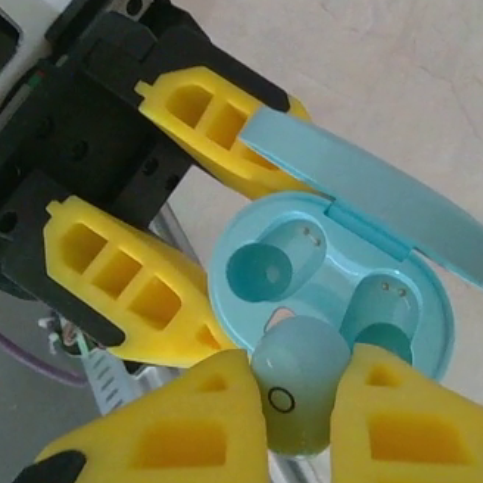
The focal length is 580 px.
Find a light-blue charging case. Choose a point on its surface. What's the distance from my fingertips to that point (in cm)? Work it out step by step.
Where the fingertips would meet: pixel (296, 386), depth ≈ 9.3 cm
Light-blue charging case: pixel (335, 258), depth ≈ 13.1 cm
Forward = object depth − fingertip depth = 13.1 − 9.3 = 3.8 cm
Right of the fingertips ≈ 0.9 cm
Down from the fingertips ≈ -1.5 cm
Straight-line distance = √(forward² + right² + down²) = √(3.8² + 0.9² + (-1.5)²) = 4.2 cm
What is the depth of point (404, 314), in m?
0.126
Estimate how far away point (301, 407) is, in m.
0.079
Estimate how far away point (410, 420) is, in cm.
7.0
